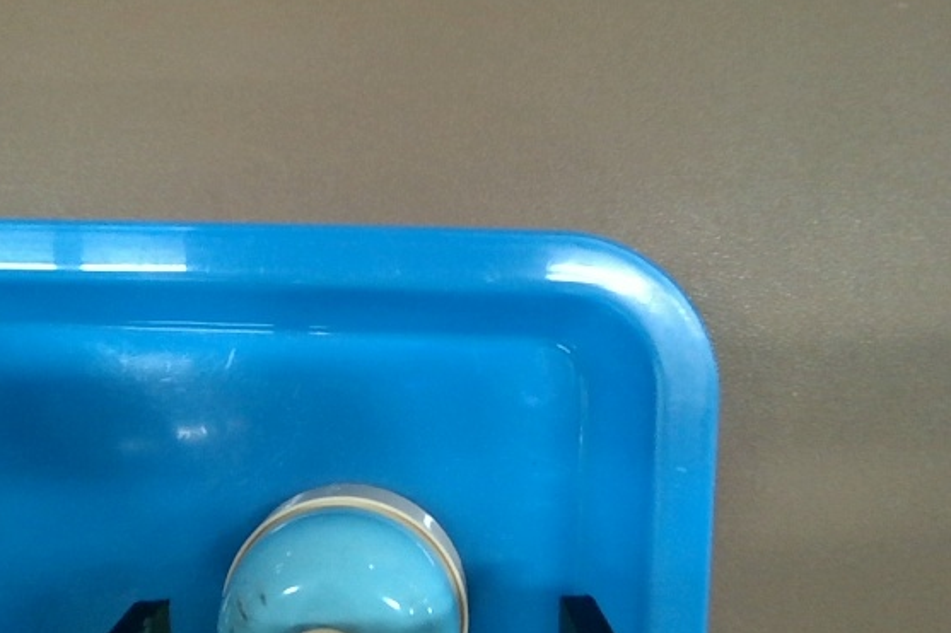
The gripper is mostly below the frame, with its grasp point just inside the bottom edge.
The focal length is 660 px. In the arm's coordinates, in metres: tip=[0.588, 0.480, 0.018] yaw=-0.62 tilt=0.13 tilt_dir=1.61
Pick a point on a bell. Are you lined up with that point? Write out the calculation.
Bell: at (344, 621)
Where the gripper would land: (364, 609)
Error right in the picture ≈ -0.002 m
Error up in the picture ≈ 0.006 m
Picture right, in the arm's axes = (cos(yaw), sin(yaw)) = (cos(-0.62), sin(-0.62)) = (0.814, -0.581)
Picture up, in the arm's axes = (-sin(yaw), cos(yaw)) = (0.581, 0.814)
Move = error right * picture right + error up * picture up = -0.002 * (0.814, -0.581) + 0.006 * (0.581, 0.814) = (0.002, 0.006) m
New position = tip + move = (0.588, 0.480) + (0.002, 0.006) = (0.590, 0.486) m
Length of the move = sqrt(0.002^2 + 0.006^2) = 0.006 m
Lined up (within 0.02 m)? 0.006 < 0.02, so yes
